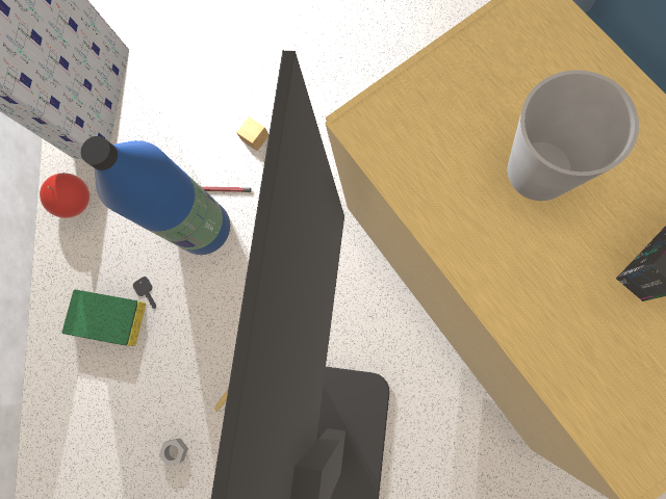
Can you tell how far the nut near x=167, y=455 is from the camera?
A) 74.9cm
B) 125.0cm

A)

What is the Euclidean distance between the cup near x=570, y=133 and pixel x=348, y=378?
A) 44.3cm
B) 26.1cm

A)

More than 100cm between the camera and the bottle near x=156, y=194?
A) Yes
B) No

B)

